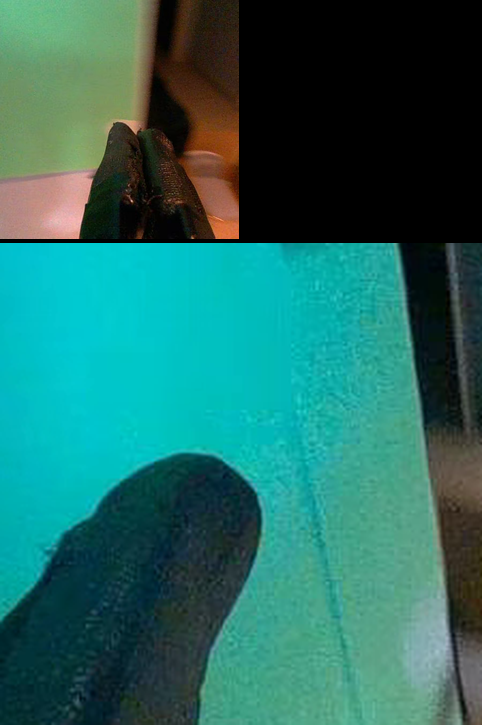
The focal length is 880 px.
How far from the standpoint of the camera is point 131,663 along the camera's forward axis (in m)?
0.07

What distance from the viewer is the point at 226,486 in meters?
0.10

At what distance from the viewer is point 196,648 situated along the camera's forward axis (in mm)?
85

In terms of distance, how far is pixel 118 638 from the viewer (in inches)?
2.69

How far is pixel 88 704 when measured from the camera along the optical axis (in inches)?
2.53

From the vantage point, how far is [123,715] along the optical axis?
0.07 meters

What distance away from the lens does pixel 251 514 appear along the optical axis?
4.18 inches
